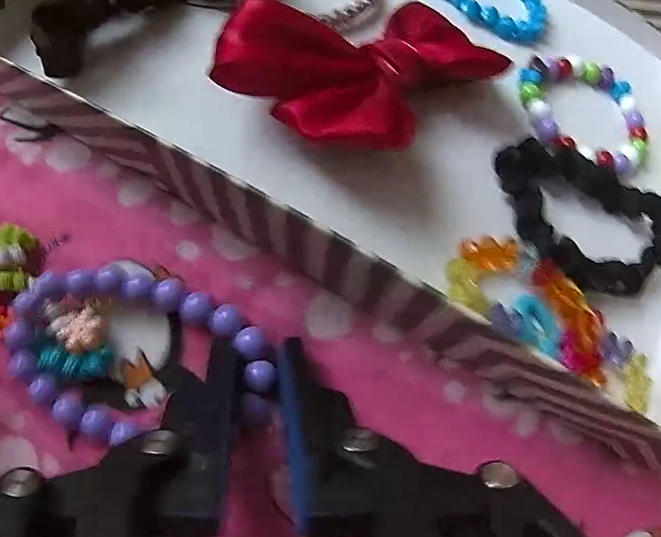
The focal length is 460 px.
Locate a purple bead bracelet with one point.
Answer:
(124, 286)

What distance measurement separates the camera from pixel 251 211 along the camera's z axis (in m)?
0.11

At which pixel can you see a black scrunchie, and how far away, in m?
[590,216], 0.150 m

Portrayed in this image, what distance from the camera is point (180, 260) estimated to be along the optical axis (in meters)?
0.13

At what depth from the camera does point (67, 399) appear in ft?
0.36

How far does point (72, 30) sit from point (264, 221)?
12.1cm

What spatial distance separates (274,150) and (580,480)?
14.9cm

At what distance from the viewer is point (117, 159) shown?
13.8cm

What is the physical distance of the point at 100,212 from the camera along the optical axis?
0.14 metres

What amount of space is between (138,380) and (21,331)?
0.130 ft

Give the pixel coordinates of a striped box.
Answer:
(323,252)

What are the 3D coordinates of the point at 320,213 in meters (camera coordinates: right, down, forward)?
(-0.003, -0.017, 0.141)

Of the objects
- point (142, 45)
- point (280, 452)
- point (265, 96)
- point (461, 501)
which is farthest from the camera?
point (142, 45)

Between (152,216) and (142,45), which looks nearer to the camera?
(152,216)

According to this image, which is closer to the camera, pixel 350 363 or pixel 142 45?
pixel 350 363

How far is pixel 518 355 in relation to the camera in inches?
3.79

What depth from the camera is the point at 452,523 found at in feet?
0.23

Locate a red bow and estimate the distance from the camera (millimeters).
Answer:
[346, 69], 137 millimeters

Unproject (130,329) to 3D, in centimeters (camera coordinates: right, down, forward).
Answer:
(-5.8, 1.9, 12.4)

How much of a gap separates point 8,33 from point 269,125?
0.15 m

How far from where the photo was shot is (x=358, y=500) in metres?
0.07
